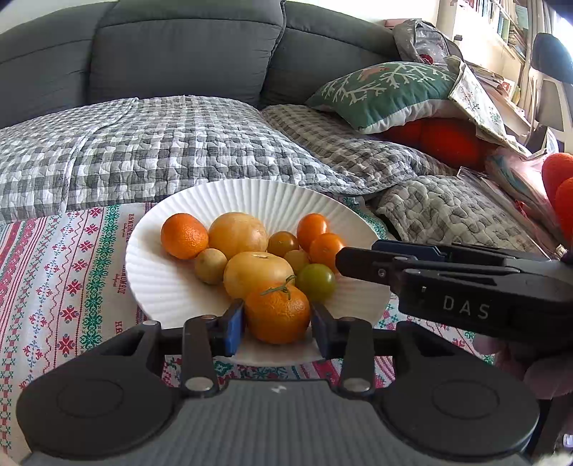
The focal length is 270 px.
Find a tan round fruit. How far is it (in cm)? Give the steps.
Location: (235, 232)
Endpoints: (208, 240), (265, 227)
Apparent span = sqrt((265 - 208)^2 + (240 - 227)^2) = 58 px
Physical span ≈ 4.7 cm
Distance = focal length * physical span / apparent span = 270 * 4.7 / 58 = 21.9 cm
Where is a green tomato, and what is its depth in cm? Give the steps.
Location: (315, 280)
Endpoints: (303, 267), (330, 295)
Apparent span = sqrt((330 - 303)^2 + (295 - 267)^2) = 39 px
Physical span ≈ 2.8 cm
Distance = focal length * physical span / apparent span = 270 * 2.8 / 39 = 19.4 cm
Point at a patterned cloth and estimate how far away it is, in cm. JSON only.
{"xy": [66, 298], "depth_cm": 17.0}
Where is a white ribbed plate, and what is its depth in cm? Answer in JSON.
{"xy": [165, 288], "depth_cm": 17.1}
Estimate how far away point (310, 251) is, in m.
0.205
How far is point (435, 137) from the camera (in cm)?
44.7
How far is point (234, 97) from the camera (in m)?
0.685
